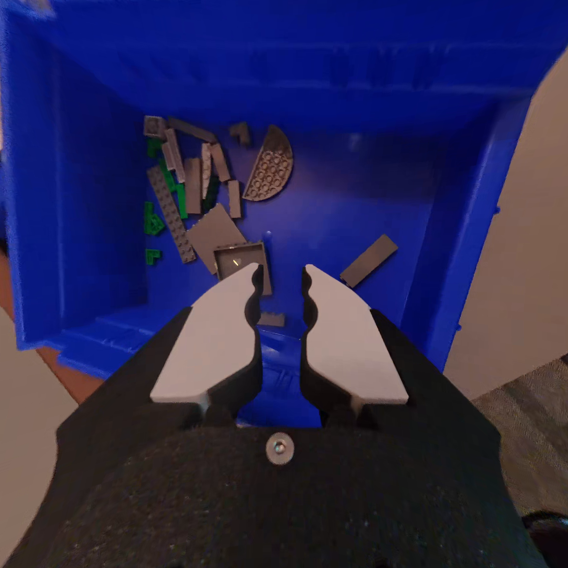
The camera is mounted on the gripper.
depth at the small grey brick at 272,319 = 224 mm
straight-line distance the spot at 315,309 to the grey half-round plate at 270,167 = 160 mm
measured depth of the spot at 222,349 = 76 mm
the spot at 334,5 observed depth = 106 mm
